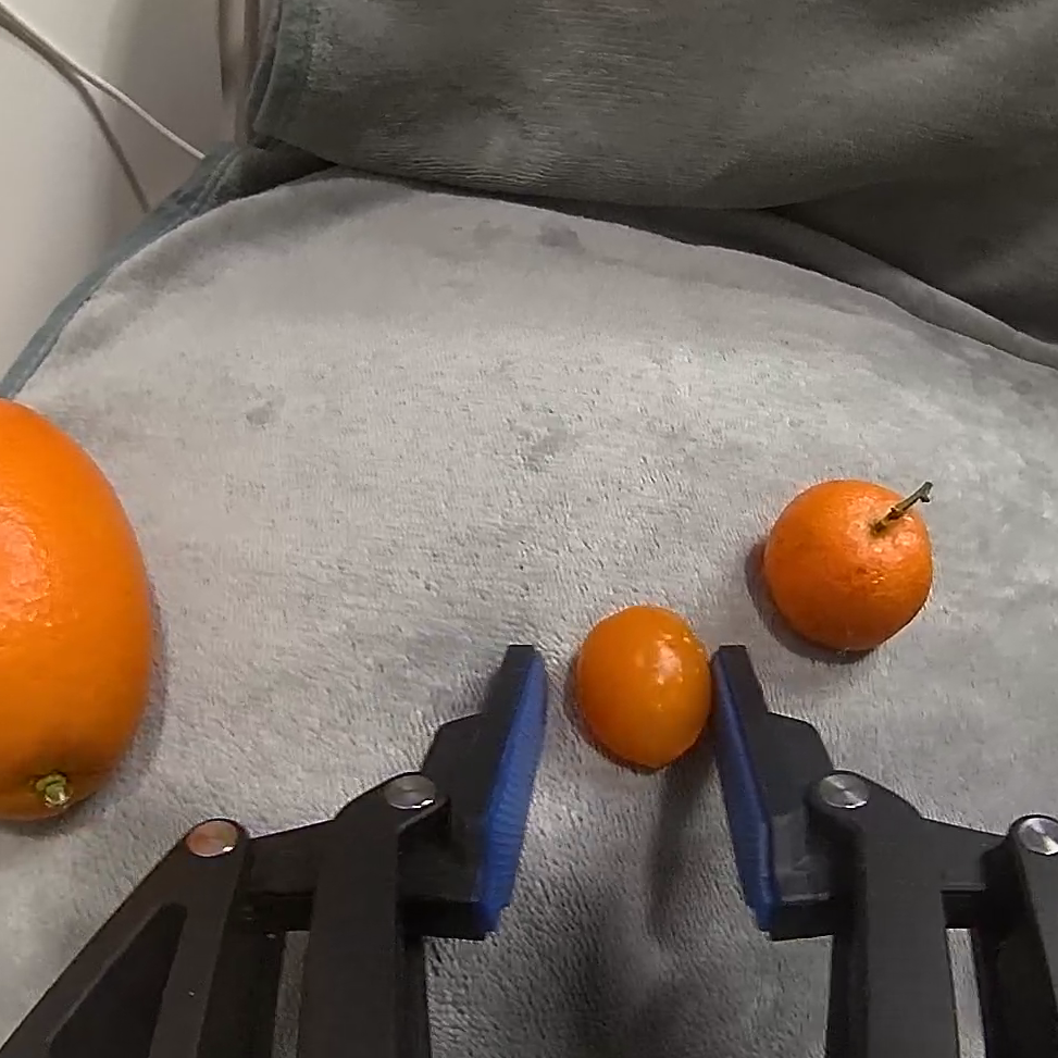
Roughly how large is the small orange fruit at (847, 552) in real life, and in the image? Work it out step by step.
True span: about 3.5 cm
Endpoints: (847, 480), (847, 649)
Span in pixels = 649 - 480 = 169 px
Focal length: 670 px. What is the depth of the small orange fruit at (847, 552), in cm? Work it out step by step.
Depth = focal length * true span / span in pixels = 670 * 3.5 / 169 = 13.9 cm
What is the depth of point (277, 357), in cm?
15.2
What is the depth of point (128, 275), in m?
0.15
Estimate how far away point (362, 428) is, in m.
0.15
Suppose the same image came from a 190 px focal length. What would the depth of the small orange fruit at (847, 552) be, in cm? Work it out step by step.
Depth = focal length * true span / span in pixels = 190 * 3.5 / 169 = 3.9 cm
